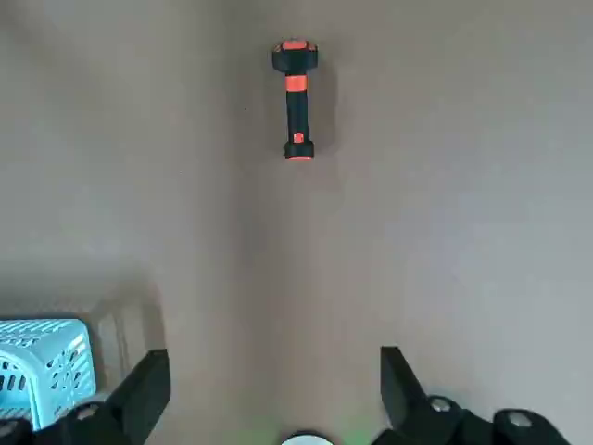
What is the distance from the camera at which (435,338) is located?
2.211 feet

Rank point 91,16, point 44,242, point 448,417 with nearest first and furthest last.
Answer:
point 448,417
point 91,16
point 44,242

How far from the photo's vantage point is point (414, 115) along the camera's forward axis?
1.975ft

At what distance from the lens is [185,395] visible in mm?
704

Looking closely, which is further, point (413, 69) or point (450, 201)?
point (450, 201)

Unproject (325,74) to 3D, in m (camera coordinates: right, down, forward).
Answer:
(0.046, -0.248, 0.593)

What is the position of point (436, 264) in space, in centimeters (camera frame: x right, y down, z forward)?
(25.2, 7.4, 64.8)

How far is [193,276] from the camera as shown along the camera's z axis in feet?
2.166

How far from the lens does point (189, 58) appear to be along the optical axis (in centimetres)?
59.2

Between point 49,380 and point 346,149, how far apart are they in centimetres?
60.6

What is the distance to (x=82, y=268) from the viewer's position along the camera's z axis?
0.661 metres

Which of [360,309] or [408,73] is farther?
[360,309]

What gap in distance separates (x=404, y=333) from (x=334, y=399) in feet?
0.627

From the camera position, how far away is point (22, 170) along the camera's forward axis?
2.069 feet

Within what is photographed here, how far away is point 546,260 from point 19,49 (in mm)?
981

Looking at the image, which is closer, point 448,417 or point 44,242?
point 448,417

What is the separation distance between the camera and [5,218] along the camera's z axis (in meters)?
0.646

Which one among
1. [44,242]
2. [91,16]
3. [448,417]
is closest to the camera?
[448,417]

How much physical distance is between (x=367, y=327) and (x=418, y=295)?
0.367 ft

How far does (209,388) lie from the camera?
2.298ft

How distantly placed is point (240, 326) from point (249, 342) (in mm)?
36

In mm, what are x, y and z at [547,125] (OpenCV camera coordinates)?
(422, -166, 601)

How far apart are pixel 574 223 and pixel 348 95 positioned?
0.460m
